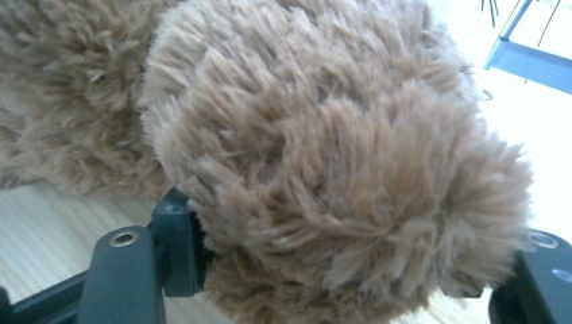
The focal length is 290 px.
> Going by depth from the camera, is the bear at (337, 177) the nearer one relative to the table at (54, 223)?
yes
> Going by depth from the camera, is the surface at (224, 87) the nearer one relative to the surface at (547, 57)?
yes
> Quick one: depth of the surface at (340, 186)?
6.4 centimeters
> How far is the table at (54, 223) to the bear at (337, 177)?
14.2 centimeters
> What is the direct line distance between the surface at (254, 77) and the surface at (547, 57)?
193.0 centimeters
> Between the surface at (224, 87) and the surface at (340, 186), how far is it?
3.6 centimeters
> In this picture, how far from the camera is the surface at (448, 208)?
6.3 centimeters
